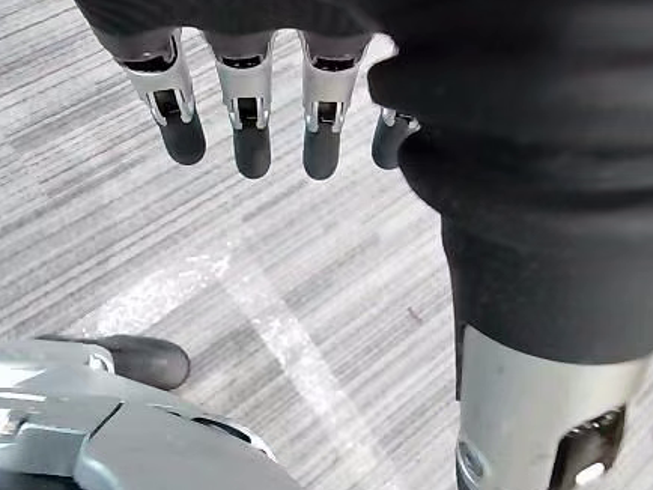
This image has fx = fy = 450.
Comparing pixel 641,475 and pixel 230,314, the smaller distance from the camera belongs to pixel 230,314.
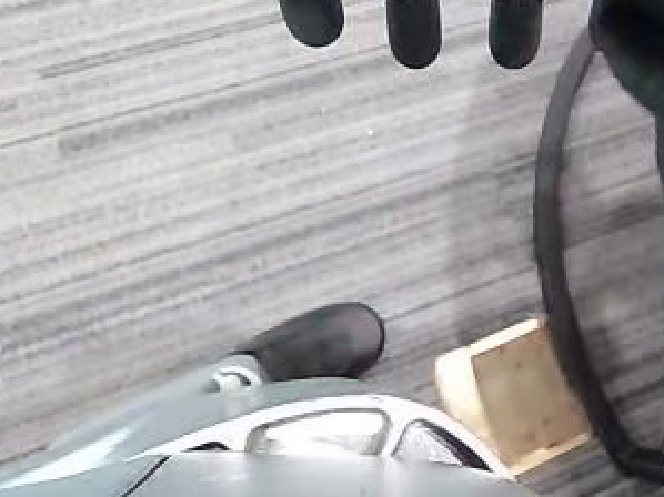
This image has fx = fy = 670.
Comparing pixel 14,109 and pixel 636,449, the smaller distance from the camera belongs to pixel 636,449.
